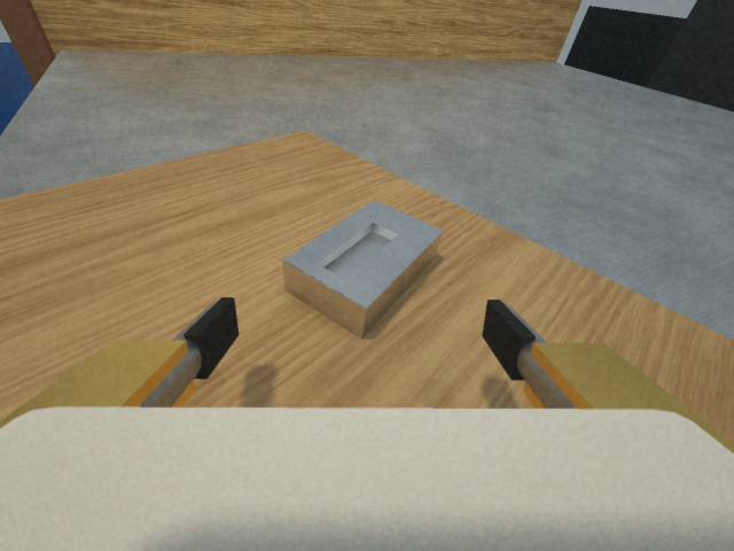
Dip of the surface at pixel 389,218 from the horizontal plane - 0 degrees
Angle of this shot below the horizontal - 42 degrees
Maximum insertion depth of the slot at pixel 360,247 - 6 mm
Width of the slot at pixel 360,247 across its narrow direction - 19 mm
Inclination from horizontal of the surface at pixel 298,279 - 90 degrees
